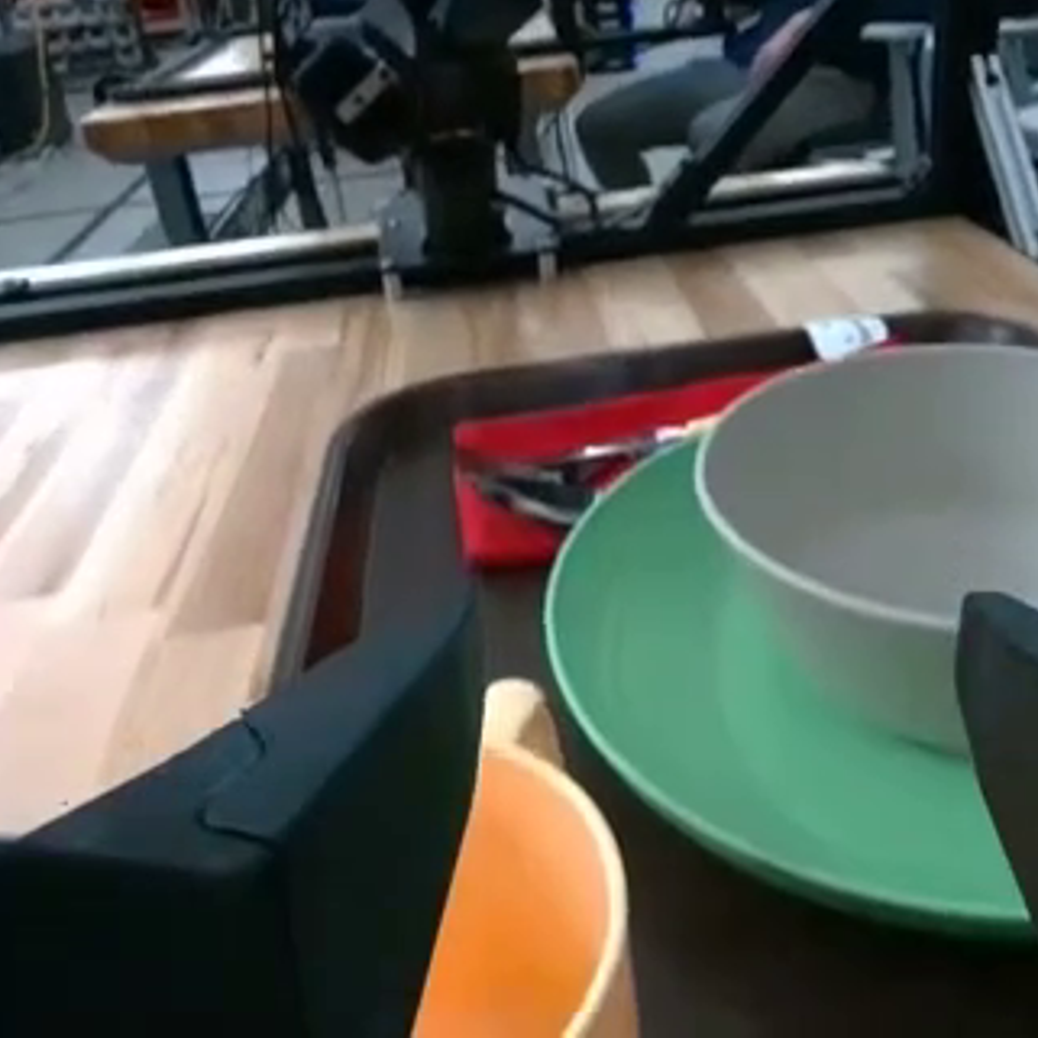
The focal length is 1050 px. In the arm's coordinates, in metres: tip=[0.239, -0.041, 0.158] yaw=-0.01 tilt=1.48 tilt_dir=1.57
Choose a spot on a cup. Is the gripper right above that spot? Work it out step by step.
Cup: at (541, 894)
Spot straight below the gripper: below the picture
Gap right in the picture ≈ -0.042 m
Gap up in the picture ≈ 0.063 m
Picture right, in the arm's axes = (cos(yaw), sin(yaw)) = (cos(-0.01), sin(-0.01)) = (1.000, -0.010)
Picture up, in the arm's axes = (-sin(yaw), cos(yaw)) = (0.010, 1.000)
Move = gap right · picture right + gap up · picture up = -0.042 · (1.000, -0.010) + 0.063 · (0.010, 1.000) = (-0.041, 0.063) m
New position = tip + move = (0.239, -0.041) + (-0.041, 0.063) = (0.198, 0.022) m
Length of the move = √((-0.041)² + 0.063²) = 0.075 m
Lined up (within 0.02 m)? 0.075 ≥ 0.02, so no
